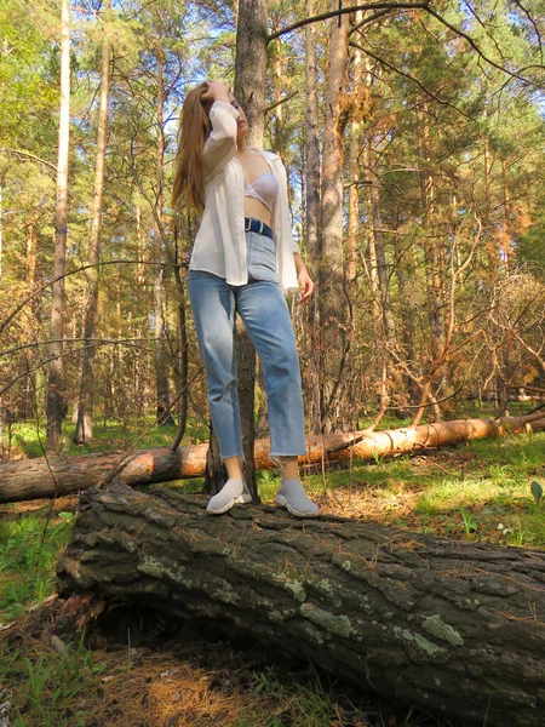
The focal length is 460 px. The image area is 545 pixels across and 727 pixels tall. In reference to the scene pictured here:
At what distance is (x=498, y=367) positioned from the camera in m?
5.59

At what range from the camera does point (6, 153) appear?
11953 mm

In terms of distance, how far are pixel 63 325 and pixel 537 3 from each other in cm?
1311

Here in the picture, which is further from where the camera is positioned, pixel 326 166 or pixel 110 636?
pixel 326 166

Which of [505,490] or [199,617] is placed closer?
[199,617]

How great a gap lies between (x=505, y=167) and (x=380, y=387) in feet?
40.4

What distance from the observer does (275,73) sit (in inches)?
470

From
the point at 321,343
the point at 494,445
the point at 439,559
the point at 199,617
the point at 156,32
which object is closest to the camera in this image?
the point at 439,559

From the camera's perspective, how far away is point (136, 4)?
1355 cm

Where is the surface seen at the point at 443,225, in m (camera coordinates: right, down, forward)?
(3.09, -2.48, 8.33)

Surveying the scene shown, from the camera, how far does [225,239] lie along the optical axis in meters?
2.27

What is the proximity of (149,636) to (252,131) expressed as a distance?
10.2ft

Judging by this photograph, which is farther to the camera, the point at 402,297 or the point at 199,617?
the point at 402,297

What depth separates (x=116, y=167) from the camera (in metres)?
15.0

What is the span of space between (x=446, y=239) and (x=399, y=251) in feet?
9.53

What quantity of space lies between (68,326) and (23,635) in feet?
32.5

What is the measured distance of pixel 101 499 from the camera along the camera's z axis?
248cm

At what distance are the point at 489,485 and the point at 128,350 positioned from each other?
6.26 metres

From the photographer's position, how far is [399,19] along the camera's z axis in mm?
9523

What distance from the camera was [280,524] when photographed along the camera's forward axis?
2068mm

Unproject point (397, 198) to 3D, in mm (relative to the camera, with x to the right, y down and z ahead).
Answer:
(2732, -3603, 10055)

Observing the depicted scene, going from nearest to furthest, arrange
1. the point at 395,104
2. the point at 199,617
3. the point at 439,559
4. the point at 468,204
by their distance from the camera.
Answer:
the point at 439,559 → the point at 199,617 → the point at 468,204 → the point at 395,104

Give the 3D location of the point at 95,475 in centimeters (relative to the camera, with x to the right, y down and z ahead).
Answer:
(-188, 118, 488)
